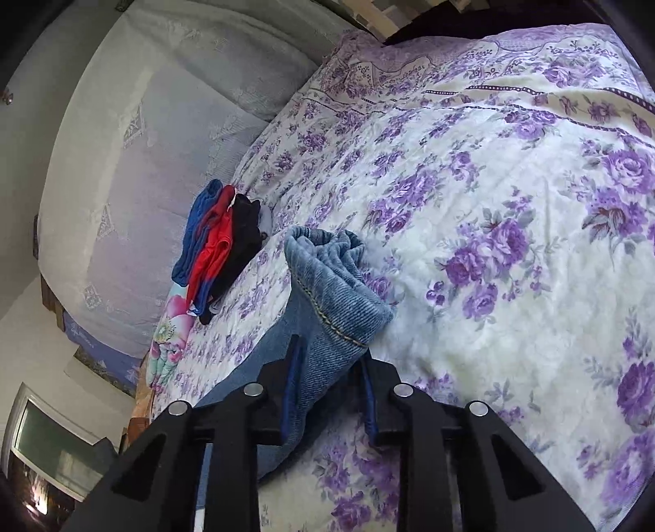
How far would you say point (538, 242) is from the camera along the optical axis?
0.234 feet

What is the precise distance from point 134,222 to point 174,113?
18.65 inches

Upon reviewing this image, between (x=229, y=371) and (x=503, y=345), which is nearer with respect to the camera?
(x=503, y=345)

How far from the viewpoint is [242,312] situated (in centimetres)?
36.6

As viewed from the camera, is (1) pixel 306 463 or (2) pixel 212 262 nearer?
(1) pixel 306 463

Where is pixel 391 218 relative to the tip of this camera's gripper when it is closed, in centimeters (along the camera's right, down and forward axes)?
(4.3, -7.9, 4.2)

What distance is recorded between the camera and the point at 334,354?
0.340 ft

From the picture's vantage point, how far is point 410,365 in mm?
97

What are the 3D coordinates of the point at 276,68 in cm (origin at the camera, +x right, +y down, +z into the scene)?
(-16.2, -64.8, 56.0)

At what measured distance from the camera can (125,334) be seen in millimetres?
1057

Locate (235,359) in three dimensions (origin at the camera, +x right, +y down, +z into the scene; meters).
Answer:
(-0.115, 0.098, 0.284)

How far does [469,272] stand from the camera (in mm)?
96

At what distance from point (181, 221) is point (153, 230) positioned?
5.61 inches

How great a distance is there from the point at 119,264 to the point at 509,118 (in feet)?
4.33

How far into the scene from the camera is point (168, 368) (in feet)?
2.28

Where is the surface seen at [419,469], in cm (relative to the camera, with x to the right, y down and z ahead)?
(2.1, 4.5, 4.4)

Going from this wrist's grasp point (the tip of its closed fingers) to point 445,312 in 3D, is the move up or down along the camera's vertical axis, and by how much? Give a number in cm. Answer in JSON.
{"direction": "up", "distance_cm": 2.3}

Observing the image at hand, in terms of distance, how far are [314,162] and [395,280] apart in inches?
19.58

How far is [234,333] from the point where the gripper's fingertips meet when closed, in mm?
261

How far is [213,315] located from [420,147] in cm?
55.6

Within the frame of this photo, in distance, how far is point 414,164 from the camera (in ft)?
0.61

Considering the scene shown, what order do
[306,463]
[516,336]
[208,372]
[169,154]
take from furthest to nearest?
[169,154], [208,372], [306,463], [516,336]

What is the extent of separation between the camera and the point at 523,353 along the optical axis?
6.0 cm

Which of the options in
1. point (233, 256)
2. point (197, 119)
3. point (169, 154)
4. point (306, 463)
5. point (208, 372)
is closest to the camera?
point (306, 463)

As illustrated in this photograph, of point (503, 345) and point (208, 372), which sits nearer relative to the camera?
point (503, 345)

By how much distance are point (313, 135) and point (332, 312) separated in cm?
58.1

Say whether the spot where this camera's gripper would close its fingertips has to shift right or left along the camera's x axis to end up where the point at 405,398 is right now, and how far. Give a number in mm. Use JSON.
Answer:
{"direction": "right", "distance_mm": 23}
